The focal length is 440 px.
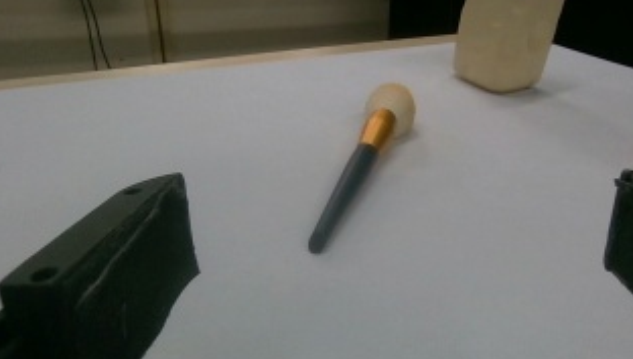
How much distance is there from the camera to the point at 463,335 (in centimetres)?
19.2

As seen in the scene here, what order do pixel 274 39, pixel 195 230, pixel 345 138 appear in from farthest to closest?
pixel 274 39 > pixel 345 138 > pixel 195 230

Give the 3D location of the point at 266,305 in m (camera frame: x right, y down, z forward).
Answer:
(-0.022, 0.057, 0.205)

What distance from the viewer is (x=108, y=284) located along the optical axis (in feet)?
0.223

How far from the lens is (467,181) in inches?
11.84

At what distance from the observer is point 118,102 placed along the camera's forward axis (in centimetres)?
38.7

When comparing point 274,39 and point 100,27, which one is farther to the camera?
point 274,39

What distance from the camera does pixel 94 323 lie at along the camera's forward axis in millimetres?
65

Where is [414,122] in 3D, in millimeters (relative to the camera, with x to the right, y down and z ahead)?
(87, -50, 380)

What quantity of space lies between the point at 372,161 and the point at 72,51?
1.344 metres

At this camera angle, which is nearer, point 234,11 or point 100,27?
point 100,27

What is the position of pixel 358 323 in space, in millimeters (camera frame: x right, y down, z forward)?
(19, 64, 197)

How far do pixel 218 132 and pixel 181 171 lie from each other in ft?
0.195

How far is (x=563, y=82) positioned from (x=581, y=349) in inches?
16.27

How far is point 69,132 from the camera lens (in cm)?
33.7

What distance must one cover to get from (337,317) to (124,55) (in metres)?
1.449

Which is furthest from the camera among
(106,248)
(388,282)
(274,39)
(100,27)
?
(274,39)

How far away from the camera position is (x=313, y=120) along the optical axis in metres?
0.375

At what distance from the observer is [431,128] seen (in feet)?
1.216

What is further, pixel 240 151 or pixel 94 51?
pixel 94 51

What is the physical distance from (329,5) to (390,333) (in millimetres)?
1692

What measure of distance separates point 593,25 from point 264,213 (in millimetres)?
950

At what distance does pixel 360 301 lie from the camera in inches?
8.20
